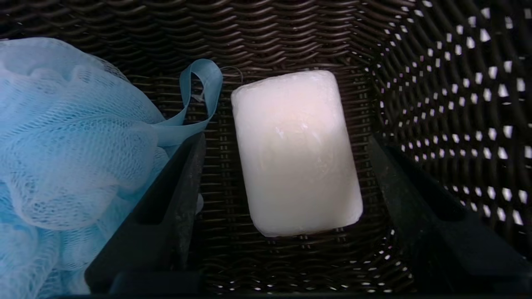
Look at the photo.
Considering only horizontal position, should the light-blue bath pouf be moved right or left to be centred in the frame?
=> right
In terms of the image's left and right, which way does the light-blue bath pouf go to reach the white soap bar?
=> right
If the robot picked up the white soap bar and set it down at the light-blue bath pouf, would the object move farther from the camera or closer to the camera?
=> closer
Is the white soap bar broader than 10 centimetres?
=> nope
